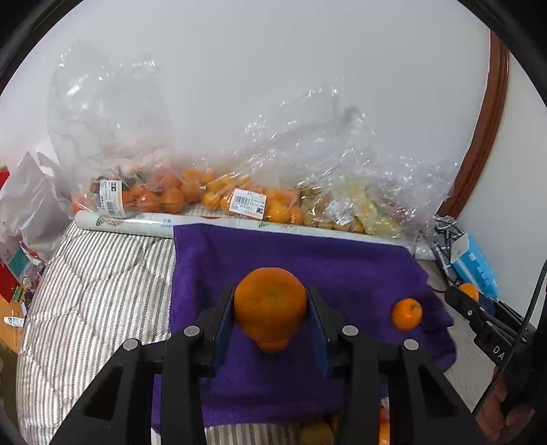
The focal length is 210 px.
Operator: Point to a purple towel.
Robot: x=325, y=260
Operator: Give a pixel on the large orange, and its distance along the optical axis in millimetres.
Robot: x=270, y=308, 98 millimeters
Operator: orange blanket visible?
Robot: No.
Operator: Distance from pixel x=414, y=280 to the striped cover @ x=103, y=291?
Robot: 440 millimeters.
